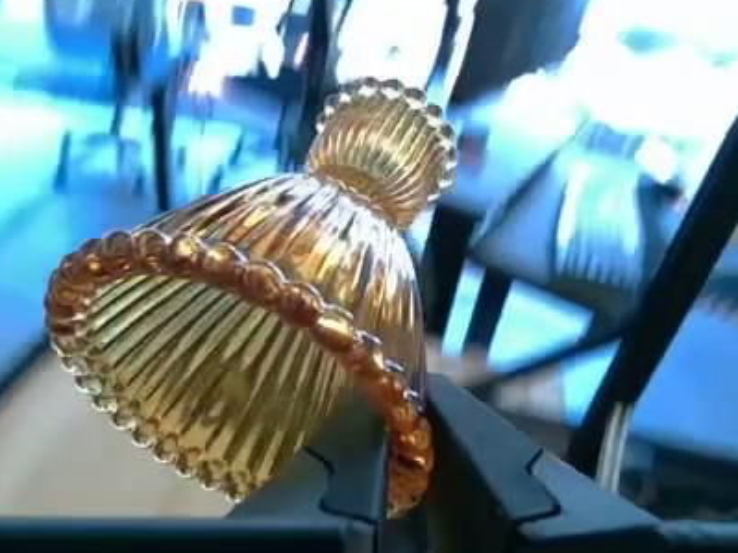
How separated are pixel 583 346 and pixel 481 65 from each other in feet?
1.66

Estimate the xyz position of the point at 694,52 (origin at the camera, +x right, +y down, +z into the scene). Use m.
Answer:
(1.541, -1.060, 2.924)

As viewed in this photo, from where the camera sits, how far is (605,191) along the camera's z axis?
51.63 inches

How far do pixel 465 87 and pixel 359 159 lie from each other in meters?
0.90

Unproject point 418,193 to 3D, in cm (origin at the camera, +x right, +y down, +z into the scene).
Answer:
(1.1, -1.9, 14.0)

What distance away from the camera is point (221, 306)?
0.13m

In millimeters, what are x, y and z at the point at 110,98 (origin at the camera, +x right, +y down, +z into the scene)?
(-1223, -835, 2787)

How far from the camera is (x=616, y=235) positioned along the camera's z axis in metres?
1.14

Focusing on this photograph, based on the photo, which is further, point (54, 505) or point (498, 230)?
point (498, 230)

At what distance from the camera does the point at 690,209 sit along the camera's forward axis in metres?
0.57

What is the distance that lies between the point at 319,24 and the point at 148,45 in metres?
1.95

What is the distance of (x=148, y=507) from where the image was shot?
63.7 centimetres

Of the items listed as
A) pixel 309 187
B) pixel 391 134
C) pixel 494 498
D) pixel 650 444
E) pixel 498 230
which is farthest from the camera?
pixel 498 230

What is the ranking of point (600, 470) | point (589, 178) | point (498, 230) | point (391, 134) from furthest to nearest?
point (589, 178), point (498, 230), point (600, 470), point (391, 134)

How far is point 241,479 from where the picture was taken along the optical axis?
123 mm

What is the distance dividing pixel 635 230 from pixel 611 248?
0.378ft

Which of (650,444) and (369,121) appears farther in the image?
(650,444)

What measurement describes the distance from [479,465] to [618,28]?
3290 mm

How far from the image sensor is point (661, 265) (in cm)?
61.0

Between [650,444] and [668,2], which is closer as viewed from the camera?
[650,444]

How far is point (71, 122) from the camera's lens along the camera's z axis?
10.624 ft

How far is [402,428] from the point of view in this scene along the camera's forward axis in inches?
3.38

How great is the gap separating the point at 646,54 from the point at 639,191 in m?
1.98
